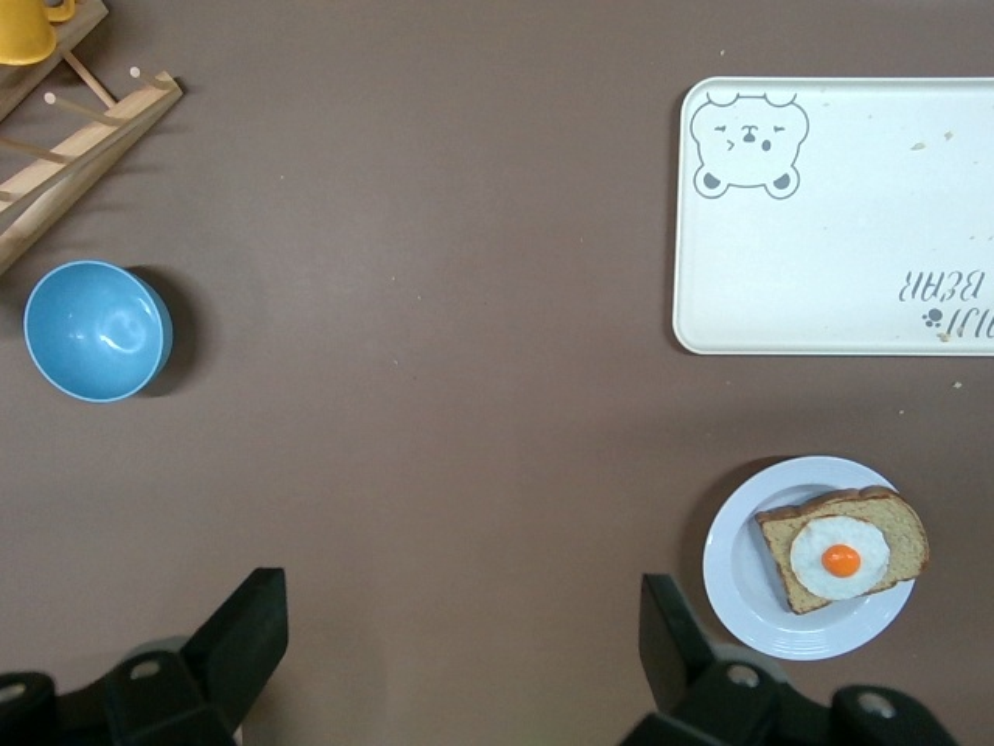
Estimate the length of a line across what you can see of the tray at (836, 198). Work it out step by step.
Real size: about 26.8 cm
Opposite edges: (833, 352), (835, 79)
Size in pixels = sqrt((835 - 833)^2 + (352 - 79)^2) = 273 px
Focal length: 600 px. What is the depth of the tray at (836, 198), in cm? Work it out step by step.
Depth = focal length * real size / size in pixels = 600 * 26.8 / 273 = 58.9 cm
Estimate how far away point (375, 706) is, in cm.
67.4
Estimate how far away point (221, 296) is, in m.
0.618
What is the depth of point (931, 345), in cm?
61.1
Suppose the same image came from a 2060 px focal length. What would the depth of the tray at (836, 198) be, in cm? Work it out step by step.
Depth = focal length * real size / size in pixels = 2060 * 26.8 / 273 = 202.2 cm
